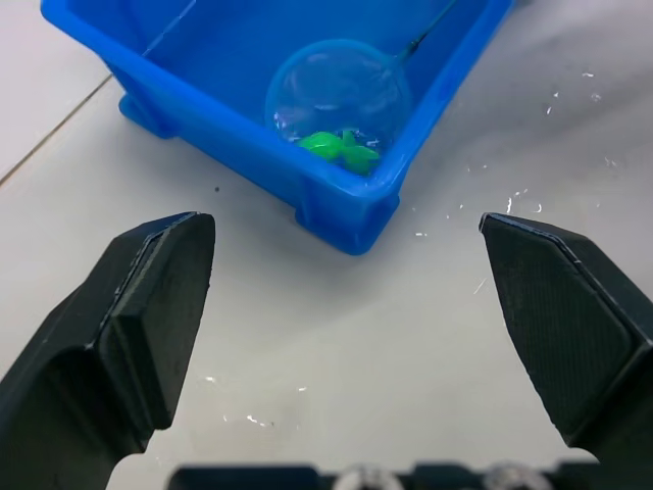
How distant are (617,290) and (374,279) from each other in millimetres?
165

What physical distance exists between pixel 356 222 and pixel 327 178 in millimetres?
53

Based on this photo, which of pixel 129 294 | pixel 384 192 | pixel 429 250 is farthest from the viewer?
pixel 429 250

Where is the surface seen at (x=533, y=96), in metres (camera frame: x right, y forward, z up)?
(0.143, 0.274, 0.102)

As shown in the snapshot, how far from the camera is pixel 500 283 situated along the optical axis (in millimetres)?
89

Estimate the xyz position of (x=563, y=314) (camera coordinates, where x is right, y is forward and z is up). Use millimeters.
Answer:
(41, 69, -12)

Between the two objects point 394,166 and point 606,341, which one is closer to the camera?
point 606,341

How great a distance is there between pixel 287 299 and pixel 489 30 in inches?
6.95

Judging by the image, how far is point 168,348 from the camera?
0.068 m

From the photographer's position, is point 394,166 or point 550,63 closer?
point 394,166

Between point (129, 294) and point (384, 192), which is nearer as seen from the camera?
point (129, 294)

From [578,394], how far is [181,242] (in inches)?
2.86

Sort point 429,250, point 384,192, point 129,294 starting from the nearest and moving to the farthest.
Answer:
point 129,294 < point 384,192 < point 429,250

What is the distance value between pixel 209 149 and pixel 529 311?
0.682 ft

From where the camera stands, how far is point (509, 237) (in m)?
0.083

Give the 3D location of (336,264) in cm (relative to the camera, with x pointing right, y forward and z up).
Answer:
(0.6, 23.0, -1.2)

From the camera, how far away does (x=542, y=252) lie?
0.071 metres

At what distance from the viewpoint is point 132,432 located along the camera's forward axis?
0.064 meters

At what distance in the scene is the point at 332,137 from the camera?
9.20 inches

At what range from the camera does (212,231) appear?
9.6cm

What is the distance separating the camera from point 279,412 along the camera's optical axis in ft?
0.675

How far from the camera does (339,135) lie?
0.790ft

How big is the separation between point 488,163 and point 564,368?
0.210 meters
